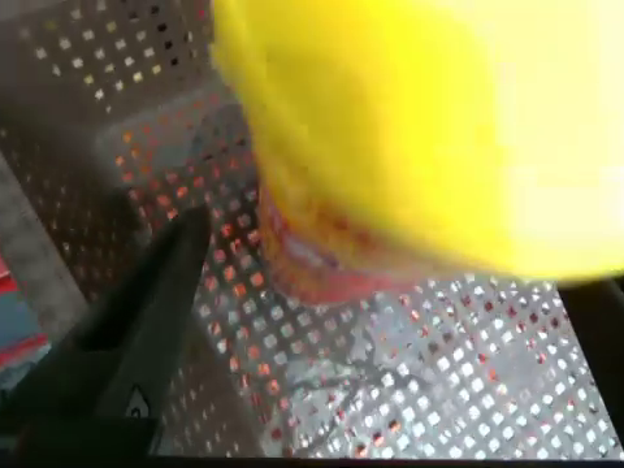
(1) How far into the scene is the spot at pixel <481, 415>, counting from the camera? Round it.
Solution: 25 centimeters
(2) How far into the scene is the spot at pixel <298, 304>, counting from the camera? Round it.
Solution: 25 centimeters
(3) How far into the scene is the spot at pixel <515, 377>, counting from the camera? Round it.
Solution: 26 centimeters
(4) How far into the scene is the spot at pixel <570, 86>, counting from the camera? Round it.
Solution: 5 centimeters
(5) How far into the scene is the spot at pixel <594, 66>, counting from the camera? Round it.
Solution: 5 centimeters
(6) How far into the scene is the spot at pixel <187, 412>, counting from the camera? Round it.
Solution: 19 centimeters
